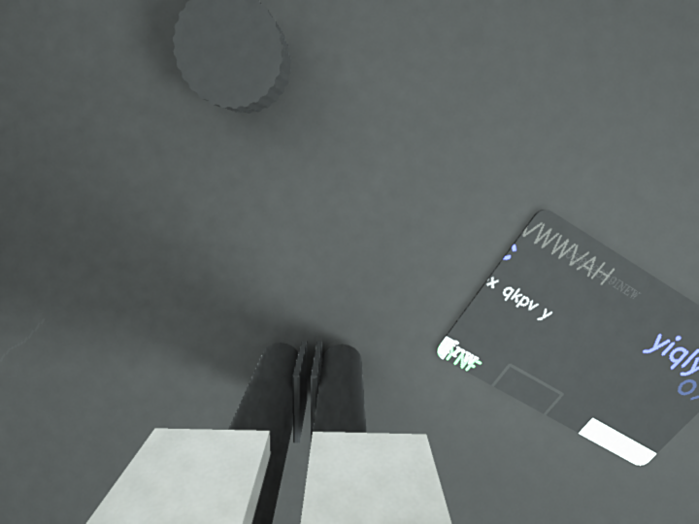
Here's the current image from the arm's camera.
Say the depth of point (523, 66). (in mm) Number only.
97
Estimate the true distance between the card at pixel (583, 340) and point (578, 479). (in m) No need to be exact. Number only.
0.06
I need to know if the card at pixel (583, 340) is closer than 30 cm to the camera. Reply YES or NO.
YES.
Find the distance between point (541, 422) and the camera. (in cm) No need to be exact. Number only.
13
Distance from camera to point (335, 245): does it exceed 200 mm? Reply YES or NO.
NO.
